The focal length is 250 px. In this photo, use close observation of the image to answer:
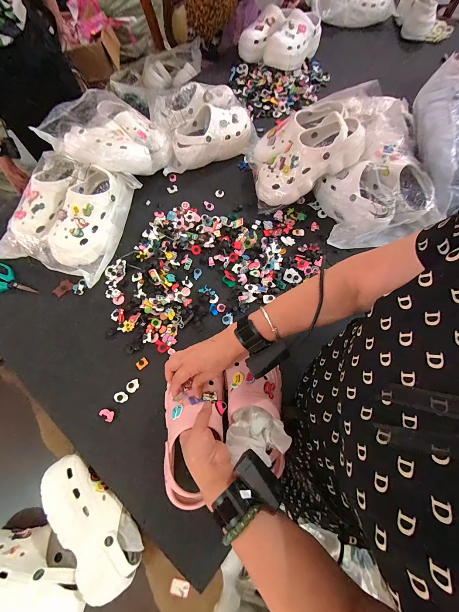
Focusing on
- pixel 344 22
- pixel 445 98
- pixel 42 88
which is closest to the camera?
pixel 445 98

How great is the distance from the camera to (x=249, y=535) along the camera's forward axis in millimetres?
302

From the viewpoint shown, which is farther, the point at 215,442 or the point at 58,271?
the point at 58,271

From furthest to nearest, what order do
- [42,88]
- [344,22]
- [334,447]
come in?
1. [344,22]
2. [42,88]
3. [334,447]

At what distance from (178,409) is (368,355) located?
0.322 meters

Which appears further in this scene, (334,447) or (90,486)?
(90,486)

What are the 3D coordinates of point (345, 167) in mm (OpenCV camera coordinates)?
(279, -333, 603)

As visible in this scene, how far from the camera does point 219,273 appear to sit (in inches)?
24.81

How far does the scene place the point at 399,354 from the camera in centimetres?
22.4

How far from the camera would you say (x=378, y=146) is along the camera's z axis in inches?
23.51

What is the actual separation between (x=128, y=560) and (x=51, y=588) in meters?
0.135

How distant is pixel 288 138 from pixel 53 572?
103.1 centimetres

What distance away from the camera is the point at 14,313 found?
592 mm

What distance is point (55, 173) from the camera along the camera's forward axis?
604 millimetres

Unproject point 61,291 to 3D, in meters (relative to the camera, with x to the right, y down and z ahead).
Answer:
(-0.412, -0.036, 0.615)

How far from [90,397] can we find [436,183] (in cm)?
89.9

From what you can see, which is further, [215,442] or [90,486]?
[90,486]

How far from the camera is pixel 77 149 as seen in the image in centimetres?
65.2

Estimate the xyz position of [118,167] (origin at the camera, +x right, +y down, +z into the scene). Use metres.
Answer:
(-0.272, -0.340, 0.616)

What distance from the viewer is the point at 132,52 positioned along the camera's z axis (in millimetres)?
1833

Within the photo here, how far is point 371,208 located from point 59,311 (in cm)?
77.6

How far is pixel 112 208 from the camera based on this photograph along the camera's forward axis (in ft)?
2.076

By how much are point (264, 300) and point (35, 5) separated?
121.1 centimetres
